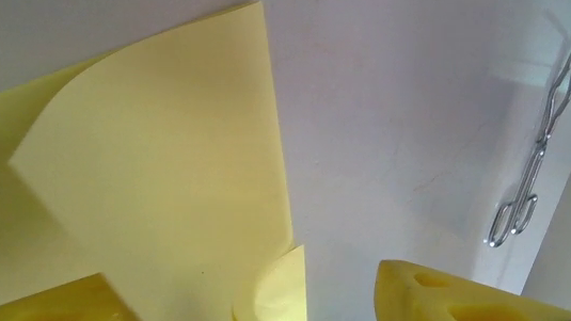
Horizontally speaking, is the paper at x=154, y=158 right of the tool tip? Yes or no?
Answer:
no
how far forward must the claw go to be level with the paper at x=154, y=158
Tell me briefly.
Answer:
Approximately 32 mm.
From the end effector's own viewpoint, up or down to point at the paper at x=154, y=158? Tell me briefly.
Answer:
Head up to aim at the paper at x=154, y=158.
